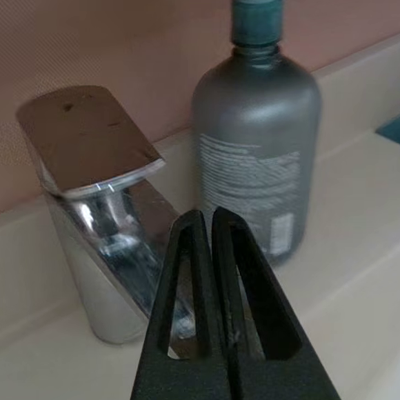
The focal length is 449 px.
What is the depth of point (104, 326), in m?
0.29
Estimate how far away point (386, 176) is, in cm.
38.1
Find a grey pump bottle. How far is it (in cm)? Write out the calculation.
Location: (256, 148)
Endpoints: (192, 115), (318, 132)
Size in pixels = √((318 − 192)² + (132 − 115)²) = 127 px
Physical size ≈ 7.3 cm
Distance from the camera = focal length × physical size / size in pixels = 449 × 7.3 / 127 = 25.8 cm
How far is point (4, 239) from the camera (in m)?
0.29
